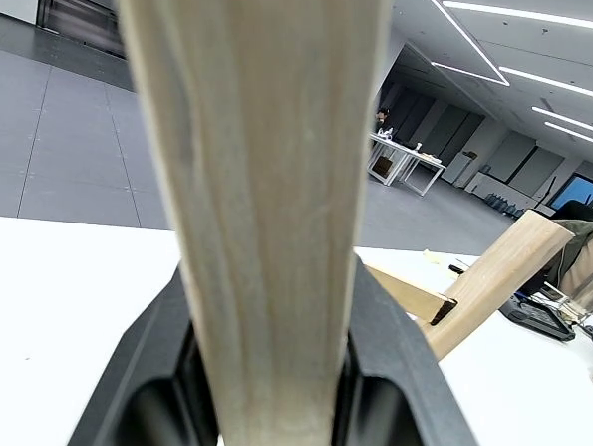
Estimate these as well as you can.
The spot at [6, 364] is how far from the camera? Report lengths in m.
0.193 m
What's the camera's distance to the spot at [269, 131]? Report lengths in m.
0.044 m
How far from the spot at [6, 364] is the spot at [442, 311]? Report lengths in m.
0.309 m
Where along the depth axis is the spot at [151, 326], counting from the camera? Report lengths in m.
0.060 m
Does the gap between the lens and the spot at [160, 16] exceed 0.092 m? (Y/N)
N
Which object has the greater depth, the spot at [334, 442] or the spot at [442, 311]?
the spot at [442, 311]
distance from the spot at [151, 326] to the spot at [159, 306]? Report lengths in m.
0.005 m
